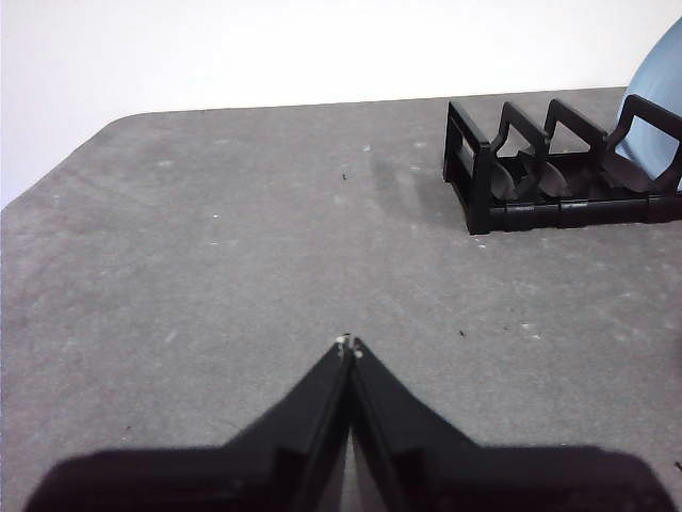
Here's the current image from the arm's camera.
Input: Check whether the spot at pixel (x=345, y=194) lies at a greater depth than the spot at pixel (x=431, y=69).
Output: No.
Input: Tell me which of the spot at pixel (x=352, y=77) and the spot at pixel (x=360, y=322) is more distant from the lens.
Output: The spot at pixel (x=352, y=77).
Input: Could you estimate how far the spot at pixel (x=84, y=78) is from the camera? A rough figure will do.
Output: 722 mm.
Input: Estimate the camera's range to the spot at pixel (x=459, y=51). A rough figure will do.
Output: 721 mm.
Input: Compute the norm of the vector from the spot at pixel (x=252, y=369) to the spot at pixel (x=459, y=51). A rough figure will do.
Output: 612 mm.
